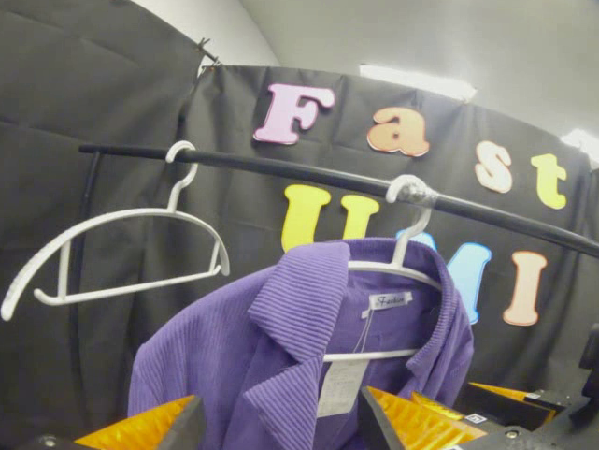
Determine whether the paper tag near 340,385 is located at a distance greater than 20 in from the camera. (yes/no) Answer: No
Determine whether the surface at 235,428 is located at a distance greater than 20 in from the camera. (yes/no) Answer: No
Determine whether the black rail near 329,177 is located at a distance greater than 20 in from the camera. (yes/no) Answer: No
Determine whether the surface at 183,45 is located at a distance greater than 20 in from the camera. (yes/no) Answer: Yes
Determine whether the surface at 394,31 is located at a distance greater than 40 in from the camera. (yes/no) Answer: Yes
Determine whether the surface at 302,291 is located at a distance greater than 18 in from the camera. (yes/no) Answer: No
